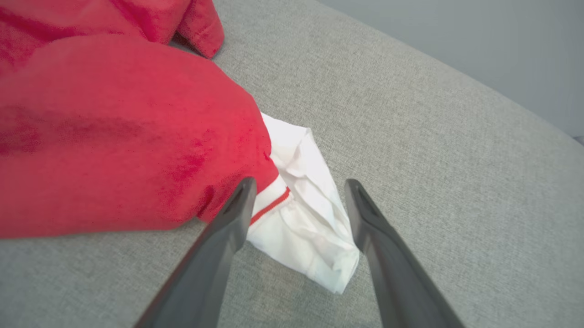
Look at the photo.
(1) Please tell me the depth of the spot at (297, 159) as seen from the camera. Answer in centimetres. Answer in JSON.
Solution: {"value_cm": 14.4}
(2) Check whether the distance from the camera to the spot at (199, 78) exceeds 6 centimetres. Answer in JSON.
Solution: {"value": true}
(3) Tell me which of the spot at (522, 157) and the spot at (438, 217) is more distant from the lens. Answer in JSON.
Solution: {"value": "spot at (522, 157)"}
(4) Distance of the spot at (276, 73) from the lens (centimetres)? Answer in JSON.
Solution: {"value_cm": 18.4}
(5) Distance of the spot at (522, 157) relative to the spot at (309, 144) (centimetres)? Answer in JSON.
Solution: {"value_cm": 21.2}
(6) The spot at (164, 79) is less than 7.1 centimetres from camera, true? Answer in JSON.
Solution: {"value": false}
